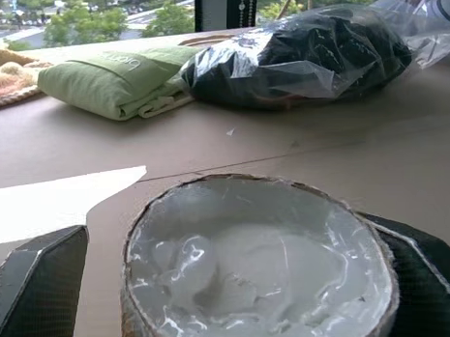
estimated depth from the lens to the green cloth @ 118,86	12.2 inches
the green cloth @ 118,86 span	5.1 inches
